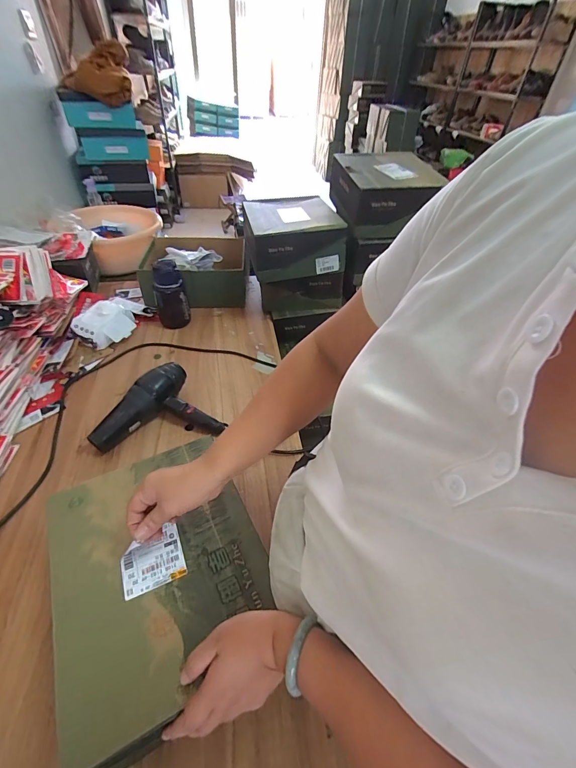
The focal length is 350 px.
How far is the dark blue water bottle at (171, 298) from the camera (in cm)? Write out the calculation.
Edges: (160, 259), (178, 329)
True size ≈ 21.1 cm
Size in pixels = √((178 − 160)² + (329 − 259)²) = 72 px
Distance from the camera = focal length × true size / size in pixels = 350 × 21.1 / 72 = 102.6 cm
